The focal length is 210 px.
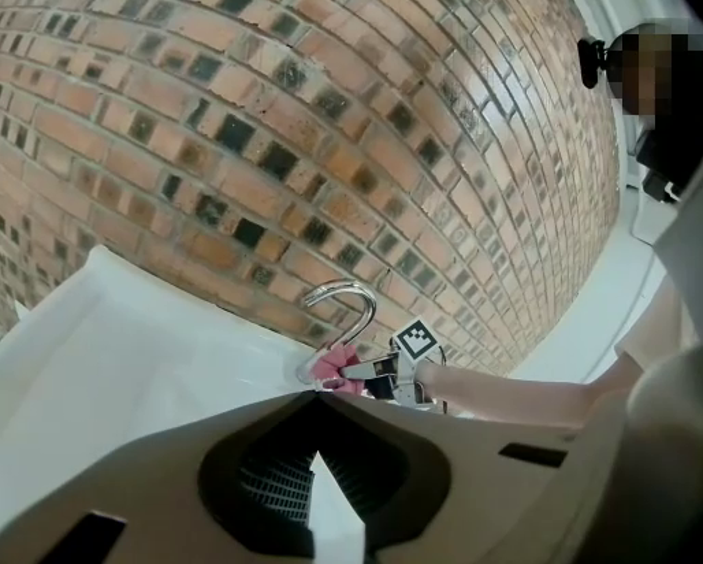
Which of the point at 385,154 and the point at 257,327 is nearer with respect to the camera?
the point at 385,154

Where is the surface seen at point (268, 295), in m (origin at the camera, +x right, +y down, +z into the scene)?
(-0.162, 0.026, 0.380)

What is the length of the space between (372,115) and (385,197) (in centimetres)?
13.9

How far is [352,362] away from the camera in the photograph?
1.322 ft

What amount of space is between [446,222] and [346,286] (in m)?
0.272

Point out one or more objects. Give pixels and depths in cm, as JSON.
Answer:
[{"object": "faucet", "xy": [369, 307], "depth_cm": 36.2}]

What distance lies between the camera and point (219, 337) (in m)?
0.337

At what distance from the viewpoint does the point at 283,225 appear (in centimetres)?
32.6

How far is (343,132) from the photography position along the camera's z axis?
0.282 metres

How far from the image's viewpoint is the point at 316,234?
1.156 feet

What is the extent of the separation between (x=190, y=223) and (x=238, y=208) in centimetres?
8.8

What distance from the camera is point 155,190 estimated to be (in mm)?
224

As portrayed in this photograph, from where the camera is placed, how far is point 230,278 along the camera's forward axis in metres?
0.338

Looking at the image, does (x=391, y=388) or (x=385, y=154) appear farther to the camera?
(x=391, y=388)

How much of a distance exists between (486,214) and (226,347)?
639 mm

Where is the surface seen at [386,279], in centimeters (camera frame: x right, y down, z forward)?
(7.6, -0.5, 44.8)

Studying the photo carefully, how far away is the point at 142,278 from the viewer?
0.263 meters

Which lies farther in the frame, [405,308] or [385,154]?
[405,308]
